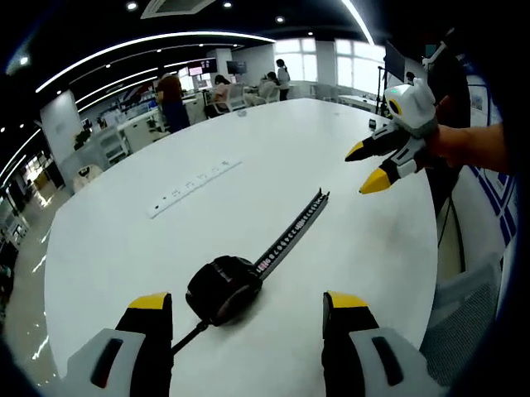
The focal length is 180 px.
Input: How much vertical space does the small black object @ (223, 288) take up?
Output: Approx. 83 mm
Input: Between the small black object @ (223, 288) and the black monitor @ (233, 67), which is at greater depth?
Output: The black monitor
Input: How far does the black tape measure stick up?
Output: Approx. 83 mm
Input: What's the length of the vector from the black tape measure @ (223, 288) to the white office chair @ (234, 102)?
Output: Approx. 3166 mm
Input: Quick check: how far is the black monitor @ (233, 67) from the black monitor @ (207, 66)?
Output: Approx. 692 mm
